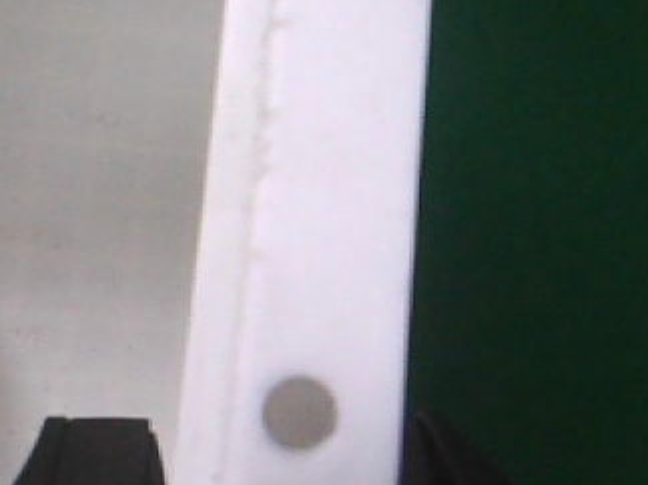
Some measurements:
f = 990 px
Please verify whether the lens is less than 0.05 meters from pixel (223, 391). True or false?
false
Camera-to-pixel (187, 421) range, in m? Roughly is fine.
about 0.09 meters
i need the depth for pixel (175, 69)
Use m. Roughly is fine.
about 0.30 meters
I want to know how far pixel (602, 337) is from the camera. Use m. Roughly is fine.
about 0.37 meters
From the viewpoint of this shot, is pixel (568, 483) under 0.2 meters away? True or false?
false
